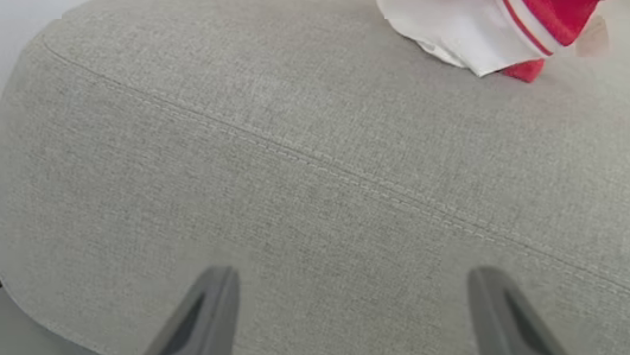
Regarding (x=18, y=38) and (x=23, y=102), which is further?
(x=18, y=38)

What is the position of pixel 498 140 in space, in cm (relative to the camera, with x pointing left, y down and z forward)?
(-11.4, -2.3, 35.1)

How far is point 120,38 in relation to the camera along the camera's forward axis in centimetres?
38.4

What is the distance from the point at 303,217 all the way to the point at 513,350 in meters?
0.259

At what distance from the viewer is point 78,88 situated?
37.1 centimetres

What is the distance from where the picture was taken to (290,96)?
357 mm

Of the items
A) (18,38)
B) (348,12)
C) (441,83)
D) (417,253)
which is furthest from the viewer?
(18,38)

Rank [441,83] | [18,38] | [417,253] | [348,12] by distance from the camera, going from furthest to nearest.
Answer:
[18,38] > [348,12] > [441,83] > [417,253]

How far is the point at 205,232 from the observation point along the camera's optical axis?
0.355 meters

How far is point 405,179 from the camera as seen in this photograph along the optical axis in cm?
32.8

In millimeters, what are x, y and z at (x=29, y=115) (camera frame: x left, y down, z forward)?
(181, -39, 386)

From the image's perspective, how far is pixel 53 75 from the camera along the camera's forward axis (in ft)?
1.242

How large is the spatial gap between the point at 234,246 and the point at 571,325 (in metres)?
0.198

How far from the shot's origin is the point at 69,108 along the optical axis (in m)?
0.372

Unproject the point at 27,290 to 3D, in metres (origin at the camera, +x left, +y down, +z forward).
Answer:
(0.211, 0.083, 0.441)

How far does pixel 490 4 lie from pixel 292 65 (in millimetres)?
136

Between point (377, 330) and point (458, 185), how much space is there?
97 millimetres

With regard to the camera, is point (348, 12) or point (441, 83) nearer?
point (441, 83)

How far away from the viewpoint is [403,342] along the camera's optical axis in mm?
332

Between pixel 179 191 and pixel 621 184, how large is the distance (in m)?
0.268

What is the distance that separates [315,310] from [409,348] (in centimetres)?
6.0

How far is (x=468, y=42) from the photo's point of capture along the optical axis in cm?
39.4
